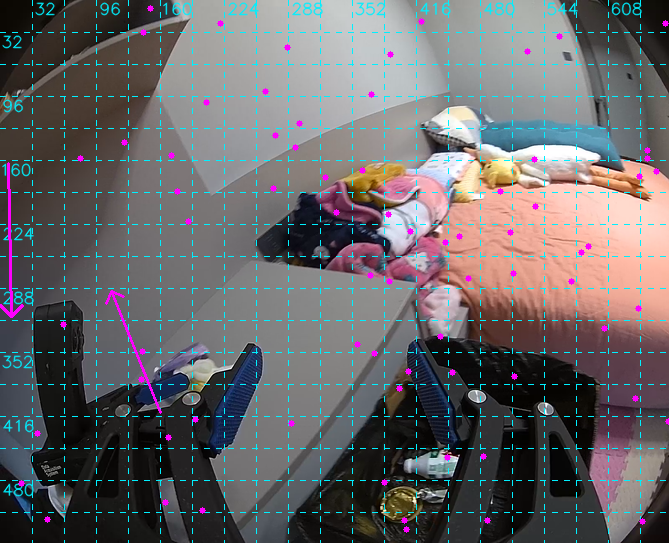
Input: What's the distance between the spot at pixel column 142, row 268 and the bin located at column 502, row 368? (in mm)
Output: 749 mm.
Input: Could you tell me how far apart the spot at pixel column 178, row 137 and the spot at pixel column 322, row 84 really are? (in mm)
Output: 605 mm.
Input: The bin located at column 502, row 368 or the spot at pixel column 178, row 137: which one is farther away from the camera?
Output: The spot at pixel column 178, row 137.
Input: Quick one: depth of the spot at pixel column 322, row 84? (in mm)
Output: 779 mm.
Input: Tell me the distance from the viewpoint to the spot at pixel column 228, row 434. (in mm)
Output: 73 mm.
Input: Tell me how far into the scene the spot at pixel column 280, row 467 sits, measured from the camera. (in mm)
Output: 226 mm.
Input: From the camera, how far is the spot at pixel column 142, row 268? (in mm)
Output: 480 mm.
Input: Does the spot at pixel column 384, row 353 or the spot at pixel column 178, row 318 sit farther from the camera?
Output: The spot at pixel column 178, row 318.
